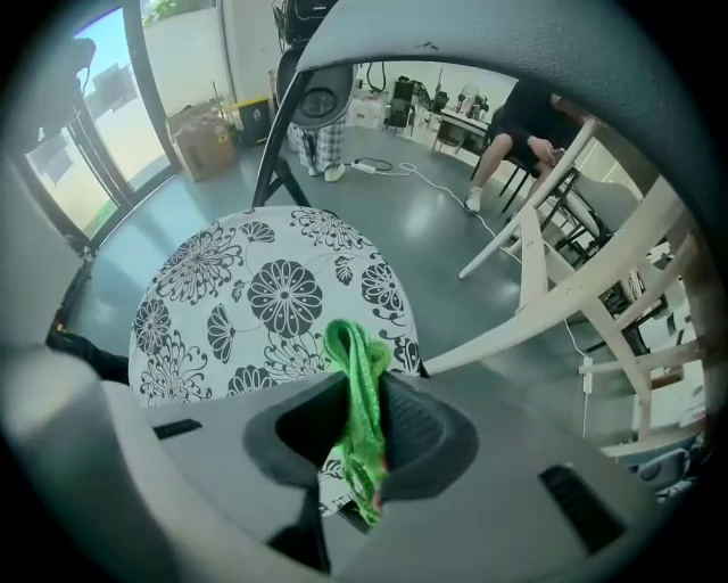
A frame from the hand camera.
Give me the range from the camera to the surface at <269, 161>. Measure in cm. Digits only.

19.8

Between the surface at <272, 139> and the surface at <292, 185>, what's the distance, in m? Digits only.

0.080

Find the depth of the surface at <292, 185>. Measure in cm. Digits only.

24.7

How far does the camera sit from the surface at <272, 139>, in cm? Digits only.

17.6

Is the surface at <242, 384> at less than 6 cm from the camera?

no

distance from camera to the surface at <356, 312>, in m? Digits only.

0.183

